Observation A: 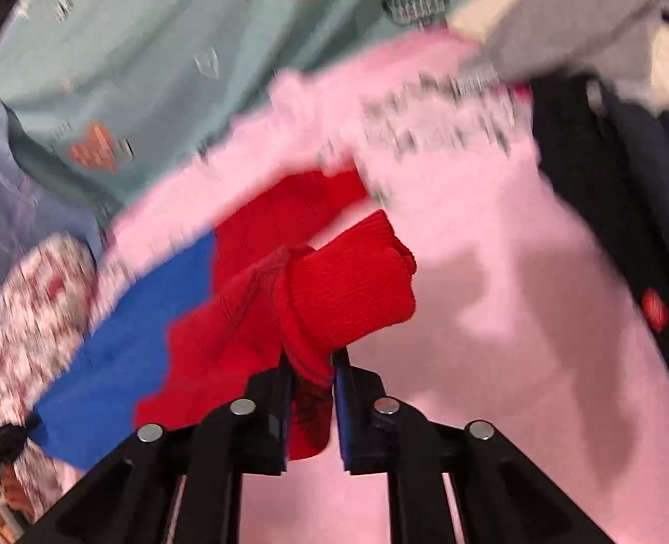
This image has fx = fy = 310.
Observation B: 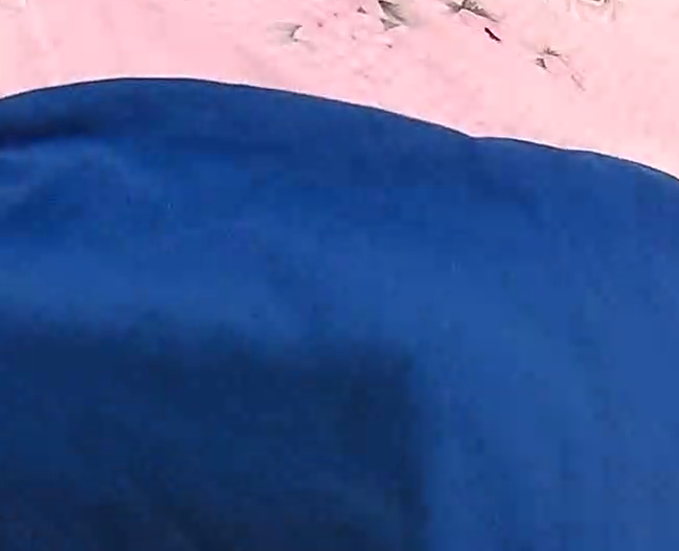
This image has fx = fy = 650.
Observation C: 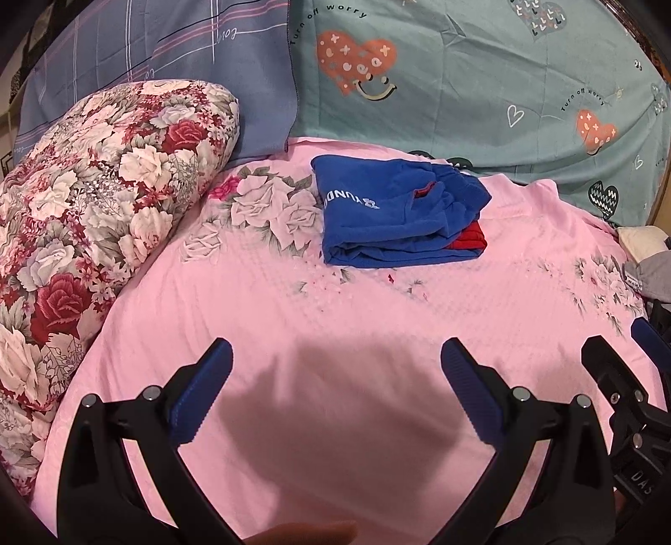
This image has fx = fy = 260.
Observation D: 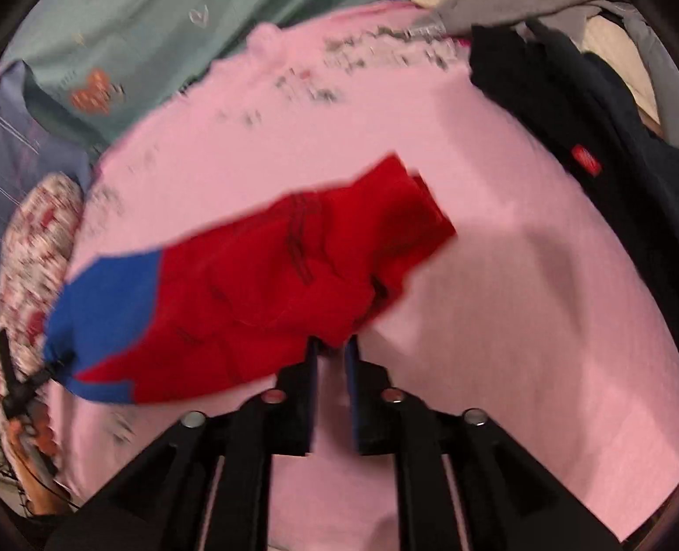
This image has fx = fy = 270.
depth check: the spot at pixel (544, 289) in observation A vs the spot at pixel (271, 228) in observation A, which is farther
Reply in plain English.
The spot at pixel (271, 228) in observation A is deeper.

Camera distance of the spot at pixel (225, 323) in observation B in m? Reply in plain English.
Somewhere near 0.113 meters.

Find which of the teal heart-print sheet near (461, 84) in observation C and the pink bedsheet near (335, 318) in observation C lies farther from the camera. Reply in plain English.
The teal heart-print sheet is deeper.

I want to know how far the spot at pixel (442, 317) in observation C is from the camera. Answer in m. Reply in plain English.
About 0.233 meters from the camera.

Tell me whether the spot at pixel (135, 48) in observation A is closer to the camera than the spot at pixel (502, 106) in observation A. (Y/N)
N

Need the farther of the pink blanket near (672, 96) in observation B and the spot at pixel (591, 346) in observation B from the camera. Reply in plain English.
The pink blanket near (672, 96) in observation B sits farther back.

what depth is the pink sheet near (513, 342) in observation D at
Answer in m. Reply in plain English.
That's 0.111 meters.

